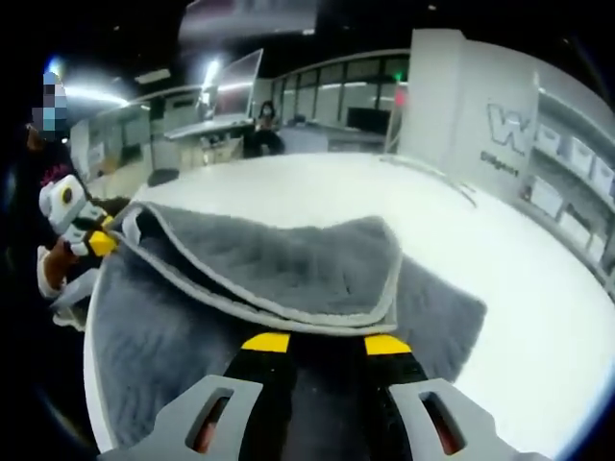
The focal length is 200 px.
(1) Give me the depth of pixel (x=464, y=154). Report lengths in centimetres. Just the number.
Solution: 185.9
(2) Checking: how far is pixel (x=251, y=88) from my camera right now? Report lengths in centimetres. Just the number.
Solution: 45.9
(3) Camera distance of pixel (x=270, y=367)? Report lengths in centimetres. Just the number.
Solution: 6.9
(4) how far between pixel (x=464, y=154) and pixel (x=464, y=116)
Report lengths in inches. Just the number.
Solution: 19.2
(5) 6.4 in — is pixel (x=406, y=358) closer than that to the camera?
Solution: yes
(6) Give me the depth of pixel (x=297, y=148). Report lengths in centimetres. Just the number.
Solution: 235.8
